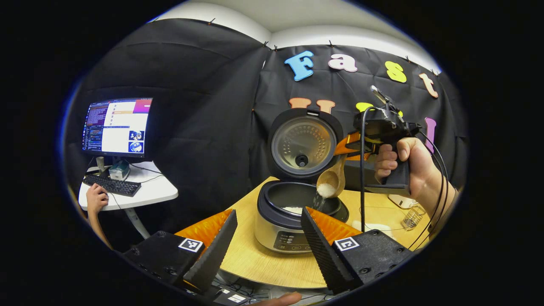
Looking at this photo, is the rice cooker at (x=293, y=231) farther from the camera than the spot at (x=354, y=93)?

nope

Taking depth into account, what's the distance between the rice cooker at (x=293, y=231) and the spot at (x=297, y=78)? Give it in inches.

45.6 in

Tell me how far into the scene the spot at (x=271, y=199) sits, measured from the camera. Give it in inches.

13.4 in

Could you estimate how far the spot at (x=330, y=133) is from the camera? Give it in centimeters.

36.4 cm

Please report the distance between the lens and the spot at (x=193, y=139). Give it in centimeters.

74.0 cm

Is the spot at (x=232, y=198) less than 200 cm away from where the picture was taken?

yep

